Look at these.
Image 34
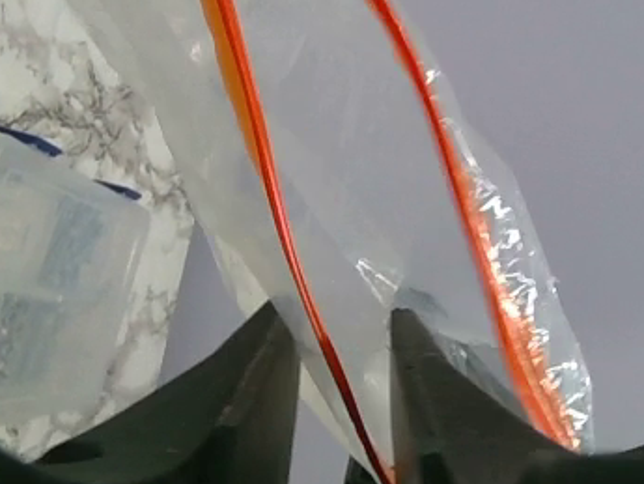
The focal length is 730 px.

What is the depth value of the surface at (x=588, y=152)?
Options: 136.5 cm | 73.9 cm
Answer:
73.9 cm
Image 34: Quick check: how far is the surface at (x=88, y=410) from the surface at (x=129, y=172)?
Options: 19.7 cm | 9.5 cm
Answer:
19.7 cm
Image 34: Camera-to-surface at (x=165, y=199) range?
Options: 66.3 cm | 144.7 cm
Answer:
66.3 cm
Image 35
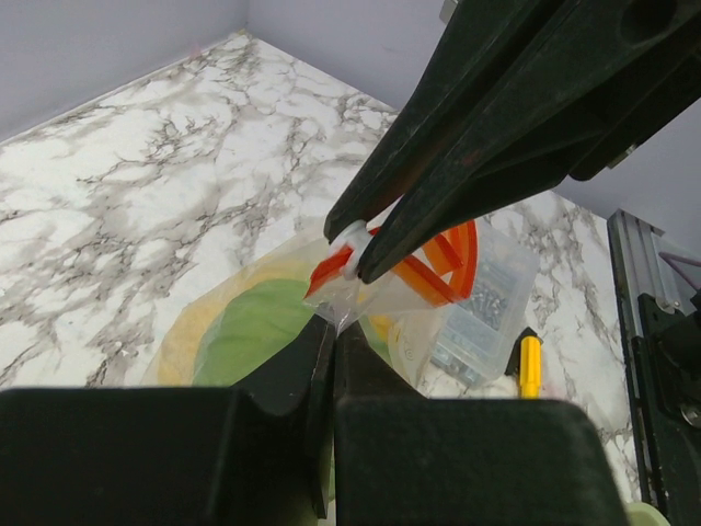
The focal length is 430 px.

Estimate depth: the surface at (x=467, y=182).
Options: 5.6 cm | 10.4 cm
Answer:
10.4 cm
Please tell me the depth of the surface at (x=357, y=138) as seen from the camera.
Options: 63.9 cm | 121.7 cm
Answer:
63.9 cm
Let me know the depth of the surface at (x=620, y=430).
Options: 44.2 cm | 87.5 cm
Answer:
44.2 cm
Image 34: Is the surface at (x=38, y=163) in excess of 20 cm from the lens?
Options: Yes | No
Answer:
Yes
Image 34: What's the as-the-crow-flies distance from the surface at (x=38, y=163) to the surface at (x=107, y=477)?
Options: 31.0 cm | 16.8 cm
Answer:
31.0 cm
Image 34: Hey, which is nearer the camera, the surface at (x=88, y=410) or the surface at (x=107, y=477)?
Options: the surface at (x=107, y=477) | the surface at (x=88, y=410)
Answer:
the surface at (x=107, y=477)
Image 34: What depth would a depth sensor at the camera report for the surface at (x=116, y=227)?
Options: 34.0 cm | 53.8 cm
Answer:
53.8 cm
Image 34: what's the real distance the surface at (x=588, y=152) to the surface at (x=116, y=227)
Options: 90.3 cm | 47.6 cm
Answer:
47.6 cm
